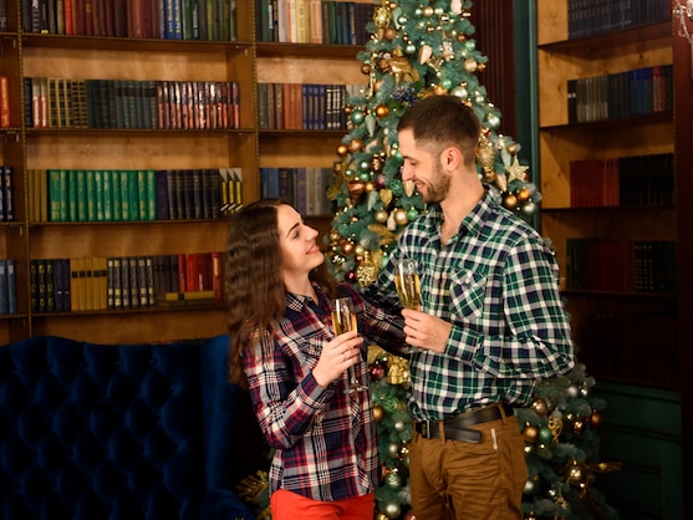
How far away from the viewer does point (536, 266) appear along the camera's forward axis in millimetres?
2235

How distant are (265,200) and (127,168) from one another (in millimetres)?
3026

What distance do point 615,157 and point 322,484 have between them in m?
3.44

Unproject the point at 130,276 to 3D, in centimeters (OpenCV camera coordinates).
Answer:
(-103, 8, 490)

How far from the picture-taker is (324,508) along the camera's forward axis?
2.13 meters

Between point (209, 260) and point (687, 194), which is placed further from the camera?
point (209, 260)

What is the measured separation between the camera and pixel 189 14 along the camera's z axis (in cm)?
493

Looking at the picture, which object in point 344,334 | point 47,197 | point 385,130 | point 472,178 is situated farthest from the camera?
point 47,197

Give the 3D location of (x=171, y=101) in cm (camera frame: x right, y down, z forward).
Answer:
(-84, -76, 494)

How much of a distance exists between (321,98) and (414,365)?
302 centimetres

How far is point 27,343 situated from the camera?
9.97 feet

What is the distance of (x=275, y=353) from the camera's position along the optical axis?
6.89 feet

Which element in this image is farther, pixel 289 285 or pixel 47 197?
pixel 47 197

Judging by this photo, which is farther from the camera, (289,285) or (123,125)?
(123,125)

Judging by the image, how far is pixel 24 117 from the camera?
15.2 feet

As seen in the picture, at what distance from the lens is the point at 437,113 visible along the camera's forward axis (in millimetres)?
2368

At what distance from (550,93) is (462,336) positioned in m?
3.15

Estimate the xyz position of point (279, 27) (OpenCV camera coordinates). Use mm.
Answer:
(-332, -1145, 5104)

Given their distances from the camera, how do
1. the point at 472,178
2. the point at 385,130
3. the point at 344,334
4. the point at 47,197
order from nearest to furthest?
the point at 344,334
the point at 472,178
the point at 385,130
the point at 47,197

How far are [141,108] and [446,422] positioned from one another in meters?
3.00

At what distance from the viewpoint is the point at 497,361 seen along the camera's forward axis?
2.24 metres

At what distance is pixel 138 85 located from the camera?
487cm

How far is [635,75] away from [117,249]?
2.61 m
